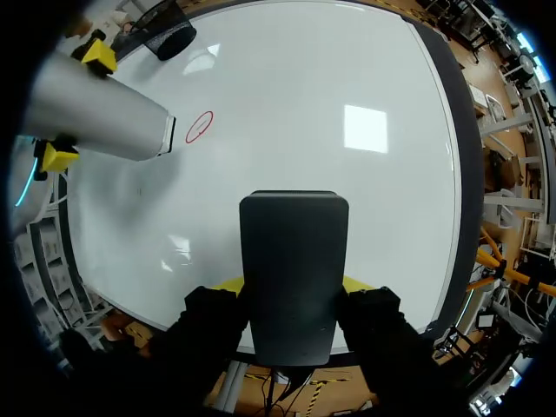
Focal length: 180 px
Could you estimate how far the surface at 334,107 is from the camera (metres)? 0.175 metres
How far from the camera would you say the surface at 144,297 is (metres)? 0.213 metres
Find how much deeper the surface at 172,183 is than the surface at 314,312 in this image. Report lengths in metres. 0.108 metres
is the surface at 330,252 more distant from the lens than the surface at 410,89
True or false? false
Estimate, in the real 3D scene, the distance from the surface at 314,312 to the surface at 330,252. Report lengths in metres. 0.034 metres
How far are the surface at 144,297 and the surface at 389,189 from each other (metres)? 0.400 metres
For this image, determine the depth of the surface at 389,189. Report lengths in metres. 0.180 metres
